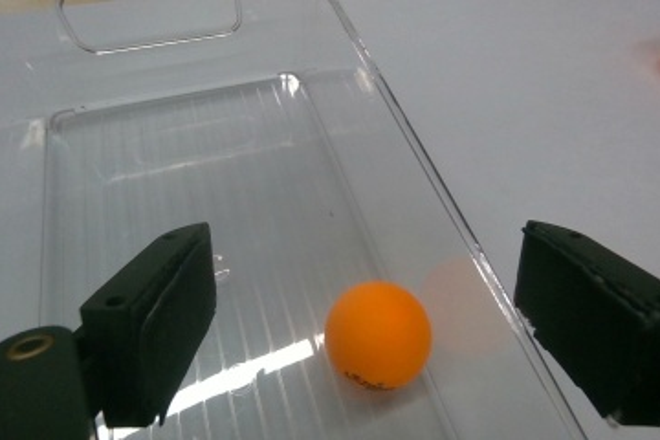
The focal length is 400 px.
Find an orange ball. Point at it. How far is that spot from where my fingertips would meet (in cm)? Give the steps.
Where the fingertips would meet: pixel (360, 246), depth ≈ 11.4 cm
Orange ball: pixel (378, 329), depth ≈ 14.3 cm
Ahead = object depth − fingertip depth = 14.3 − 11.4 = 2.9 cm
Right of the fingertips ≈ 0.9 cm
Down from the fingertips ≈ 3.2 cm
Straight-line distance = √(ahead² + right² + down²) = √(2.9² + 0.9² + 3.2²) = 4.4 cm
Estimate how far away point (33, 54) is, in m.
0.258
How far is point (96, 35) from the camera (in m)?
0.271
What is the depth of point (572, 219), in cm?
21.8
